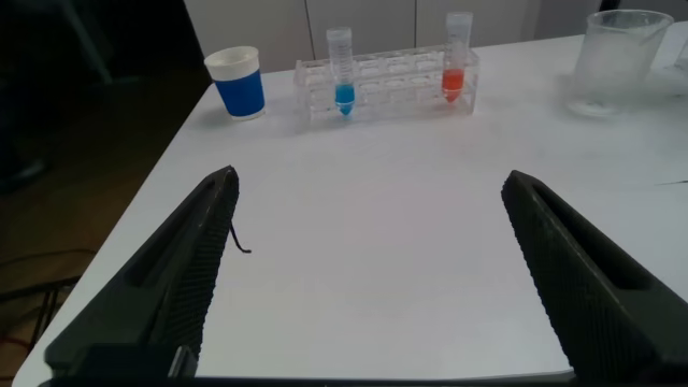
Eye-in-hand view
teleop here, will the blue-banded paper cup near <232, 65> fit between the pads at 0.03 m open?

no

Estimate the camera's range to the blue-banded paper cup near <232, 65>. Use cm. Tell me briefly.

In this image, the depth of the blue-banded paper cup near <232, 65> is roughly 47.0 cm.

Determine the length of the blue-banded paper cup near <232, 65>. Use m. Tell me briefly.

At full length, the blue-banded paper cup near <232, 65> measures close to 0.108 m.

